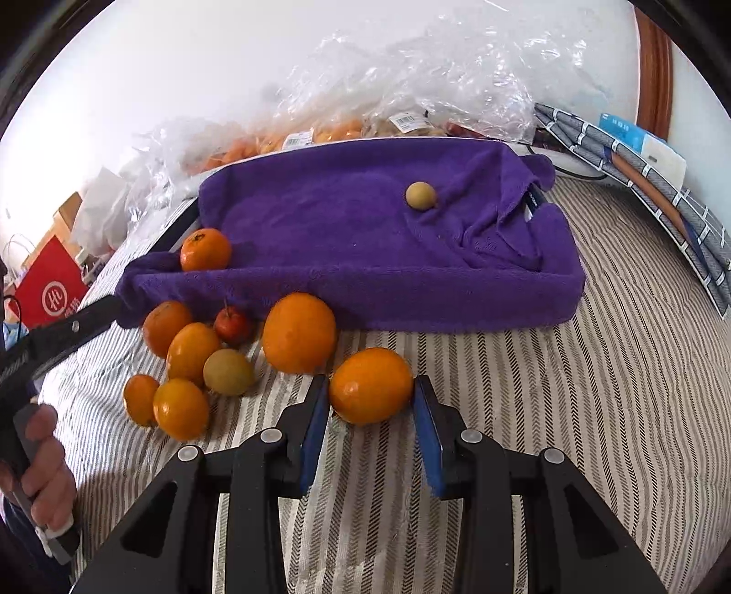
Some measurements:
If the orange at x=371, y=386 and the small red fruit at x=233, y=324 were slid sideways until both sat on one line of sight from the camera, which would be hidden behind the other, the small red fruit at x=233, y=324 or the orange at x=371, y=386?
the small red fruit
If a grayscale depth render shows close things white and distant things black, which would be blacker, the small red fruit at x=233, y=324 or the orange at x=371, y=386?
the small red fruit
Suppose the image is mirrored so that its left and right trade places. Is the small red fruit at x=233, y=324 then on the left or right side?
right
